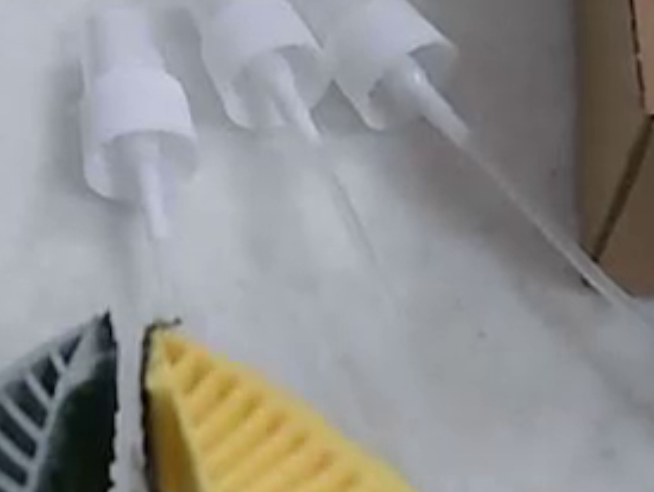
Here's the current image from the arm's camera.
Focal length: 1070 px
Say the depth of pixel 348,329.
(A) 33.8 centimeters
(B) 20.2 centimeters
B
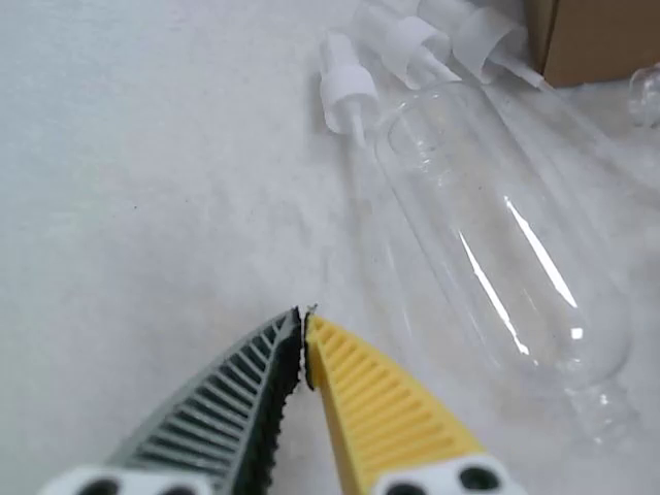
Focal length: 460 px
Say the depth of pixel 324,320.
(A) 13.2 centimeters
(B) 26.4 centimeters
A
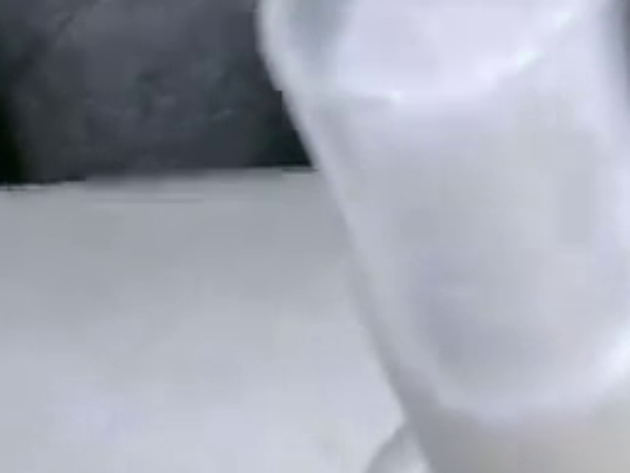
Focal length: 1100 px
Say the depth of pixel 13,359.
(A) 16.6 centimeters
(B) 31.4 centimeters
B
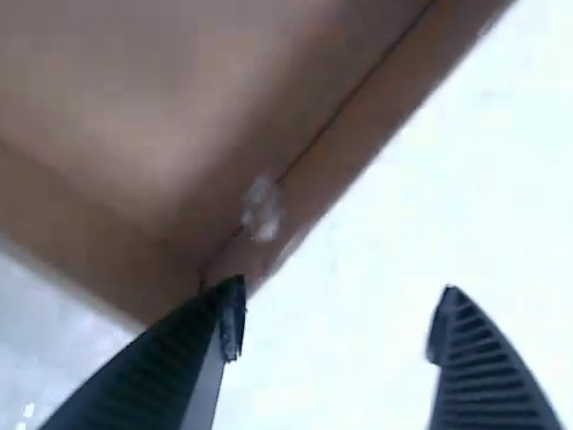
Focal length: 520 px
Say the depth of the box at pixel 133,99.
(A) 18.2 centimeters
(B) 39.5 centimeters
A
